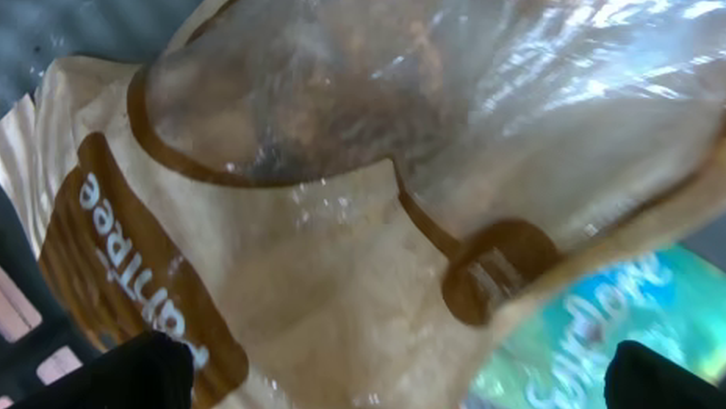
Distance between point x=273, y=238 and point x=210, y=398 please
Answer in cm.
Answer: 4.3
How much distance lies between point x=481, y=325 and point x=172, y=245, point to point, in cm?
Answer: 6.9
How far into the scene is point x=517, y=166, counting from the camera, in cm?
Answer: 10.2
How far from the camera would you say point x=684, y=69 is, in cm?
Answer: 9.4
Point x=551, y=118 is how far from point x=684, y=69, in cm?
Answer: 2.7
